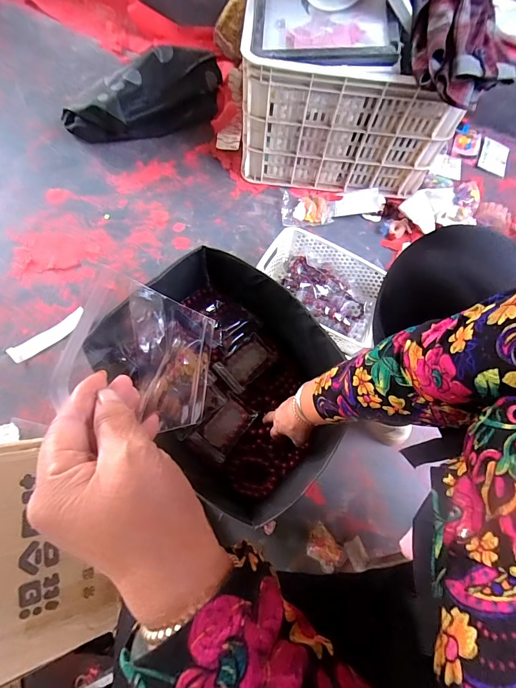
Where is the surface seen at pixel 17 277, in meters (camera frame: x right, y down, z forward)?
(-0.573, -0.158, 0.799)

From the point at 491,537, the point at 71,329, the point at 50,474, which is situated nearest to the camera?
the point at 50,474

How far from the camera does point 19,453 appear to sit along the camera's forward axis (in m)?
0.492

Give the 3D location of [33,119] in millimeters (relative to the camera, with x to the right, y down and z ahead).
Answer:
(-658, -658, 983)

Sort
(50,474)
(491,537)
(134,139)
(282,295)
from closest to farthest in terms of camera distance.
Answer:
(50,474) → (491,537) → (282,295) → (134,139)

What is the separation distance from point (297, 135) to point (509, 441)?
0.827 meters

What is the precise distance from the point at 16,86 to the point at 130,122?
1.569 feet

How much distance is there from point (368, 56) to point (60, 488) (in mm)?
868

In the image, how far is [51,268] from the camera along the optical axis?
2.661 feet

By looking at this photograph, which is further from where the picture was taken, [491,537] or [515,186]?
[515,186]

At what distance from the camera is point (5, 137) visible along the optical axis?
3.214 feet

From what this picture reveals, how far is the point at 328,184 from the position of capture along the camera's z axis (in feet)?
3.069

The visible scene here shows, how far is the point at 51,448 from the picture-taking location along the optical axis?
167 mm

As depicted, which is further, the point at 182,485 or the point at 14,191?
the point at 14,191

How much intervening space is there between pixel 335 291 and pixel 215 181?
480mm

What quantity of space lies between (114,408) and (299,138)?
33.27 inches

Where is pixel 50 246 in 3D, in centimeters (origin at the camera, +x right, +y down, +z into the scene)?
(-51.7, -24.2, 83.6)

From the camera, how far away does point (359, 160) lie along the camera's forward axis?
2.824ft

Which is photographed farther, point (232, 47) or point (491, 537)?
point (232, 47)

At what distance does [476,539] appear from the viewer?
0.199 meters

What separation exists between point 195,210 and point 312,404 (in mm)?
663

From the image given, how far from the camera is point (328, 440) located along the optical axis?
64.0 centimetres

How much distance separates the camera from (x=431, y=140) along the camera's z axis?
0.778 m
